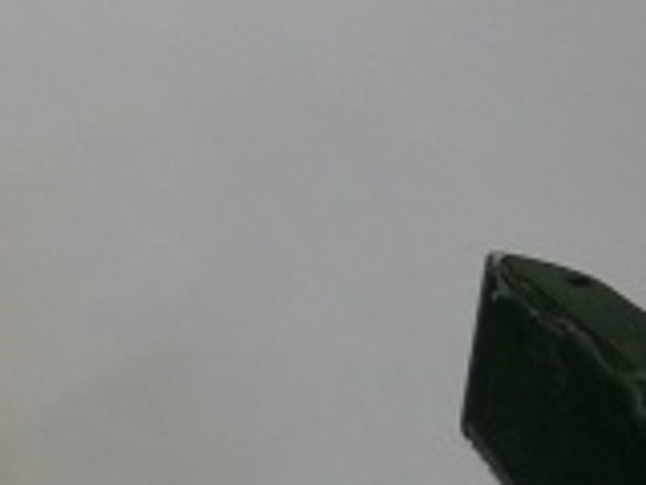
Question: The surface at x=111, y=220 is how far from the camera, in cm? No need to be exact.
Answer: 22 cm.

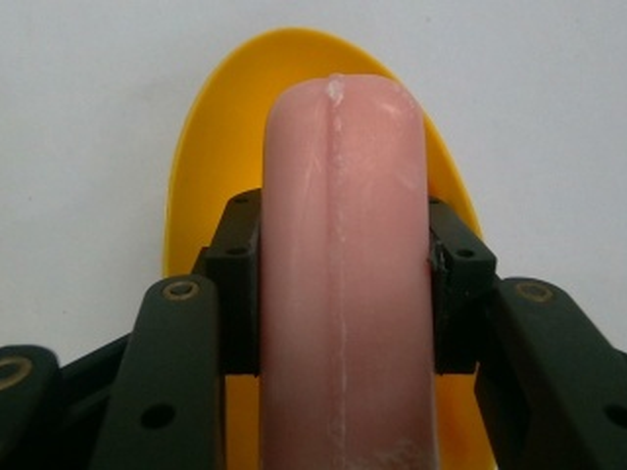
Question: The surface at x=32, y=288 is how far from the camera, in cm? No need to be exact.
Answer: 14 cm.

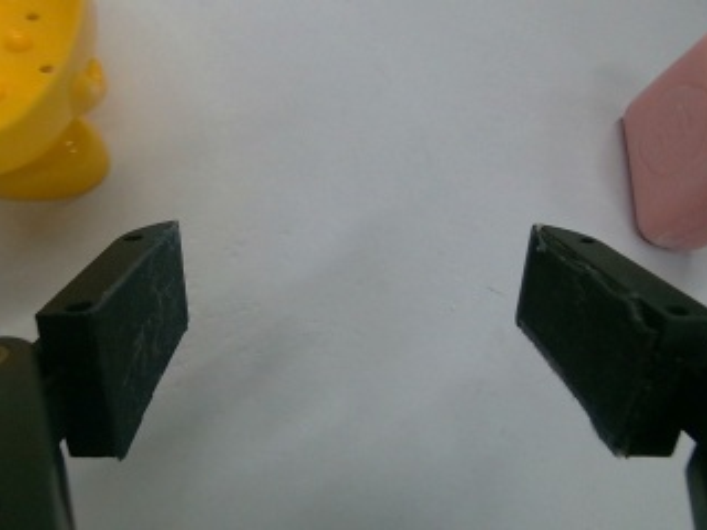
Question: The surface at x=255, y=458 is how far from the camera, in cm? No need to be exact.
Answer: 13 cm.

